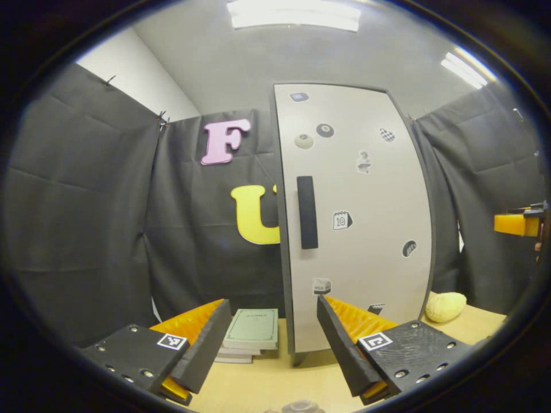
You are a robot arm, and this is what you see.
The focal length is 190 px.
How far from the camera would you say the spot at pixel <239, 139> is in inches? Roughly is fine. 39 inches
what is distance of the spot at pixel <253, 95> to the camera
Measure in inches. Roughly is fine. 84 inches
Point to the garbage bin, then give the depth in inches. Not in frame
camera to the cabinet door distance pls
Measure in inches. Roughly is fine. 14 inches
